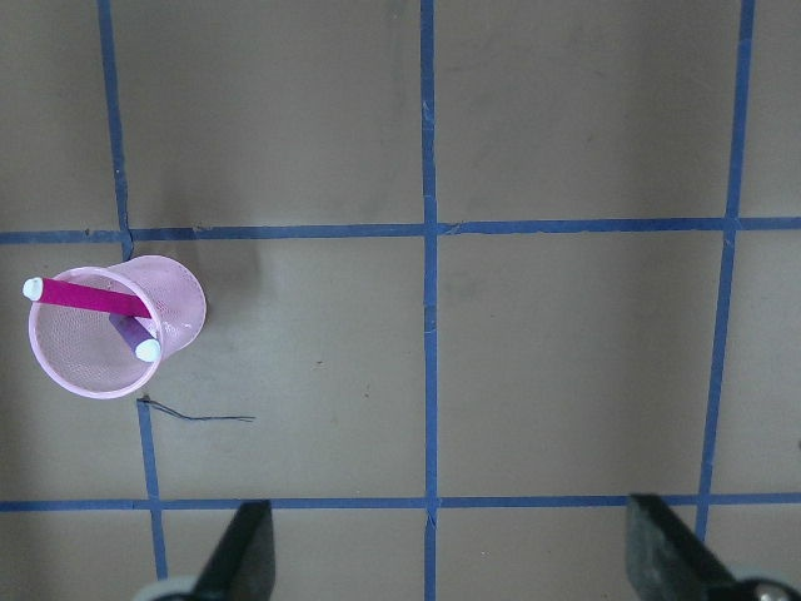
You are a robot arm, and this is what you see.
To center the pink pen near (x=45, y=291) on the gripper's axis, what sideways and vertical motion is required?
[A] 23.3 centimetres right, 4.1 centimetres up
[B] 23.3 centimetres left, 4.1 centimetres down
[C] 23.3 centimetres right, 4.1 centimetres down
[D] 23.3 centimetres left, 4.1 centimetres up
D
Along the approach axis only, how far from the fingertips to the pink pen near (x=45, y=291)?
[A] 32.3 centimetres
[B] 81.8 centimetres
[C] 20.3 centimetres
[D] 51.4 centimetres
C
